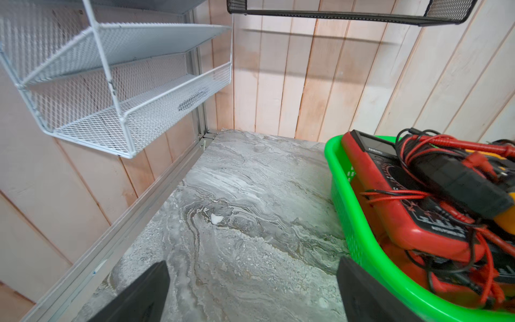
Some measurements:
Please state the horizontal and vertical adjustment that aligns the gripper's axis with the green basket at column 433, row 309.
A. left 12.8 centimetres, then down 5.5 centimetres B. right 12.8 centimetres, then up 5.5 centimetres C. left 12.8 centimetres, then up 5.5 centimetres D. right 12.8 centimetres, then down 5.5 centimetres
D
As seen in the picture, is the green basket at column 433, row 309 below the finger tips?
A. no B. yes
B
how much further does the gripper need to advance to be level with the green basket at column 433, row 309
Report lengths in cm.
0.8 centimetres
